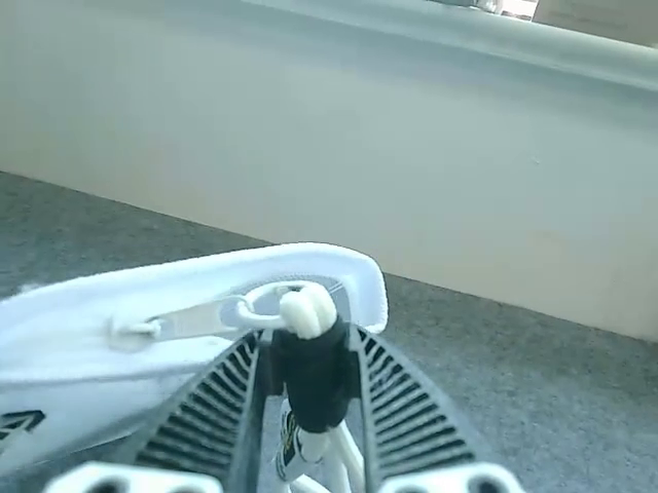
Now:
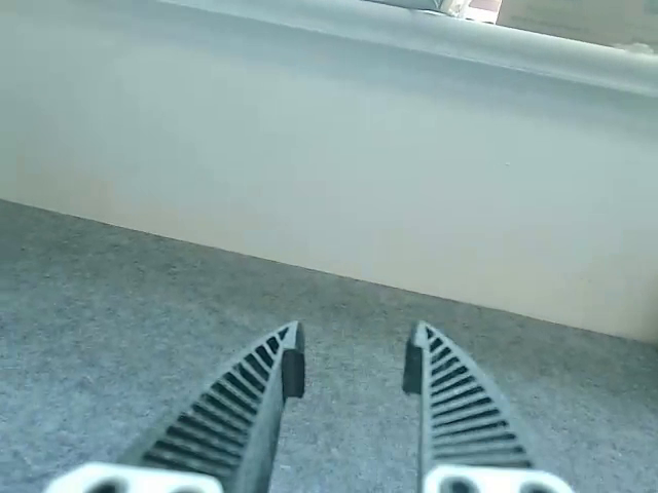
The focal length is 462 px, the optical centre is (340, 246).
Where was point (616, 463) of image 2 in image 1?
[630, 465]
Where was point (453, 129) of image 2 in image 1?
[484, 126]
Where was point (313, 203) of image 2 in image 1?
[339, 195]
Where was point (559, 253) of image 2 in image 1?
[585, 253]
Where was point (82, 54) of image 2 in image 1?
[120, 41]
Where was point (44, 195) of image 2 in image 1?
[79, 177]
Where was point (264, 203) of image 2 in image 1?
[291, 193]
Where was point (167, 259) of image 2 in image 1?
[195, 244]
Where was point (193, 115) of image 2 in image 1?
[225, 104]
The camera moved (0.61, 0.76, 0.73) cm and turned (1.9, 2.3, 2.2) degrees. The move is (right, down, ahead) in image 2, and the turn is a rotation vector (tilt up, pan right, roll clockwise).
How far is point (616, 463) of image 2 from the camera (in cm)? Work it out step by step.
In image 1: (630, 465)
Lens distortion: small
Without the rotation = (630, 465) rotated by (-1.9, -2.3, -2.2) degrees = (617, 467)
Disparity in y = 467 - 463 = 4 px, too small to triangulate
Estimated depth: about 33.9 cm
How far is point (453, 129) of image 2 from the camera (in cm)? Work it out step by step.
In image 1: (484, 126)
Lens distortion: small
Without the rotation = (484, 126) rotated by (-1.9, -2.3, -2.2) degrees = (459, 139)
Disparity in y = 139 - 129 = 10 px
Pixels from centre = 139 - 246 = -107 px
Depth = (focal length * move down - pixels from centre * move ahead) / disparity = (462 * 0.76 - (-107) * 0.73) / 10 = (351.12 - (-78.11)) / 10 = 429.23 / 10 = 42.9 cm
